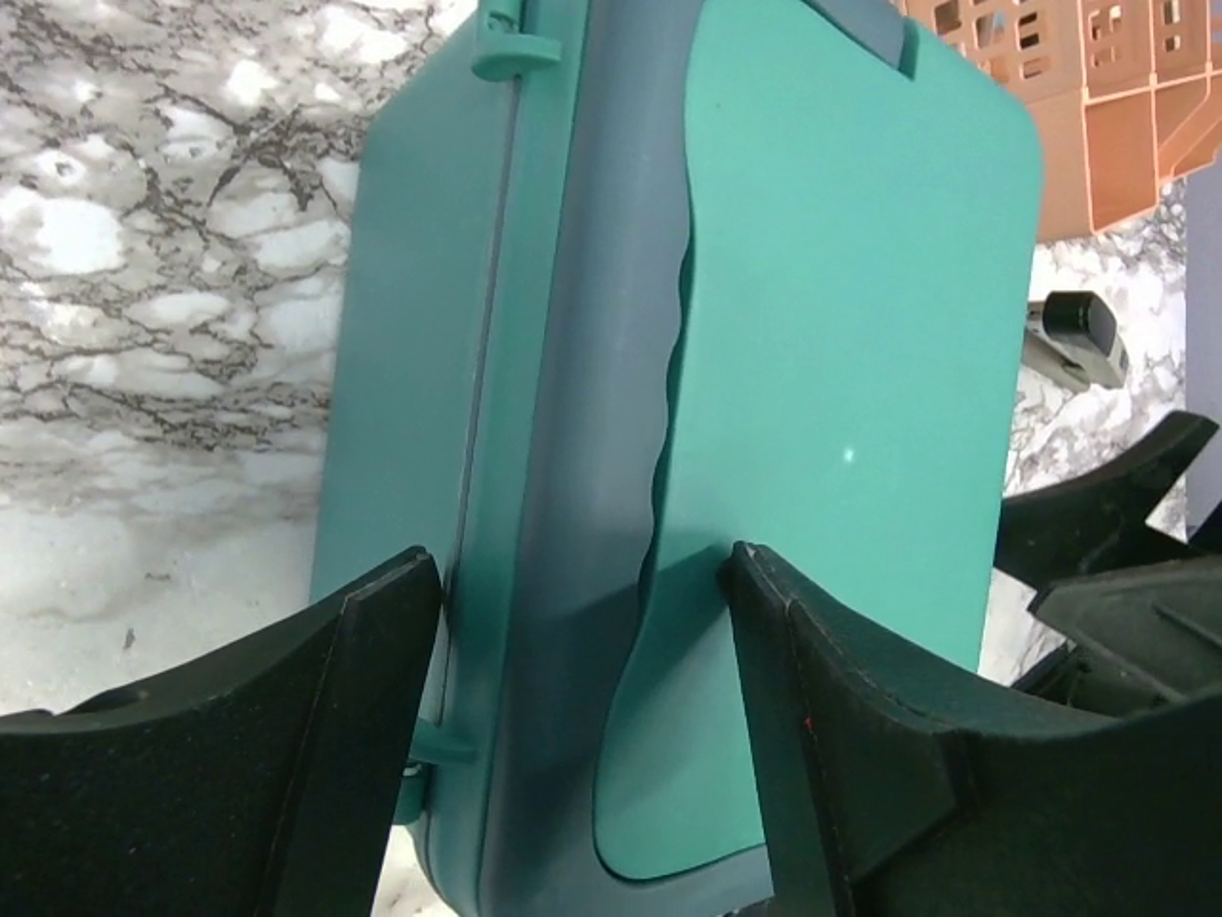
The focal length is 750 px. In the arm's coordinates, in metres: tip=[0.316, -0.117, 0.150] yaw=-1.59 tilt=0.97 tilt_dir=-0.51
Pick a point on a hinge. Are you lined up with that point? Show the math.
Hinge: at (506, 52)
Going straight down, the gripper lands at: (581, 561)
Offset right in the image ≈ -0.018 m
Offset up in the image ≈ 0.091 m
Image right, in the arm's axes = (cos(yaw), sin(yaw)) = (cos(-1.59), sin(-1.59)) = (-0.019, -1.000)
Image up, in the arm's axes = (-sin(yaw), cos(yaw)) = (1.000, -0.019)
Move = offset right × image right + offset up × image up = -0.018 × (-0.019, -1.000) + 0.091 × (1.000, -0.019) = (0.091, 0.016) m
Goal = tip + move = (0.316, -0.117) + (0.091, 0.016) = (0.407, -0.101) m
Length of the move = √(0.091² + 0.016²) = 0.092 m
Lined up (within 0.02 m)? 0.092 ≥ 0.02, so no
